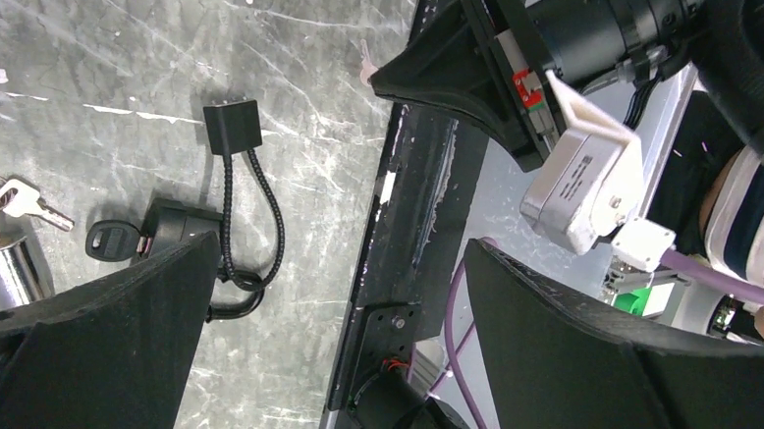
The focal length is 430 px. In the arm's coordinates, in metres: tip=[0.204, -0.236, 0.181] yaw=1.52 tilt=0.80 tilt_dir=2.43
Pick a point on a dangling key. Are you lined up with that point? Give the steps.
Dangling key: at (26, 203)
Where the gripper would land if lowered vertically: (223, 165)
Gap right in the picture ~ -0.107 m
Gap up in the picture ~ -0.013 m
Picture right, in the arm's axes = (cos(yaw), sin(yaw)) = (cos(1.52), sin(1.52)) = (0.051, 0.999)
Picture up, in the arm's axes = (-sin(yaw), cos(yaw)) = (-0.999, 0.051)
Move = gap right * picture right + gap up * picture up = -0.107 * (0.051, 0.999) + (-0.013) * (-0.999, 0.051) = (0.008, -0.108) m
Target = tip + move = (0.204, -0.236) + (0.008, -0.108) = (0.212, -0.344) m
Length of the move = sqrt(0.008**2 + (-0.108)**2) = 0.108 m
Lined up (within 0.02 m)? 0.108 >= 0.02, so no
